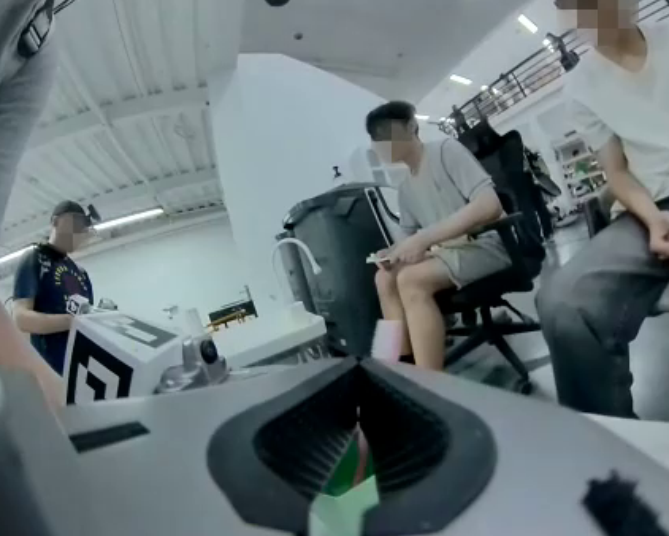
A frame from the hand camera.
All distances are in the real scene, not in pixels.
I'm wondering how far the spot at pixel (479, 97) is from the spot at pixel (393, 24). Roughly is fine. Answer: 9 ft.
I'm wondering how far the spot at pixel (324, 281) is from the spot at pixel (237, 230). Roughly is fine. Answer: 2 ft.
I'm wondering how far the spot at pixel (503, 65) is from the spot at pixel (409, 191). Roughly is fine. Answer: 22 ft.
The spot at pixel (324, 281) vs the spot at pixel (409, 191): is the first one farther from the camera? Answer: Yes.
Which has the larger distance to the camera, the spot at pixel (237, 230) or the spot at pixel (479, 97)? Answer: The spot at pixel (479, 97).
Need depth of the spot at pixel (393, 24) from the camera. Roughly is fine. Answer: 12 ft.
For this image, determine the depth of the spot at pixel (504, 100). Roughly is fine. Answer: 13 ft.
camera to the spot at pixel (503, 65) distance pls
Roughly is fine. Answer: 13 ft.
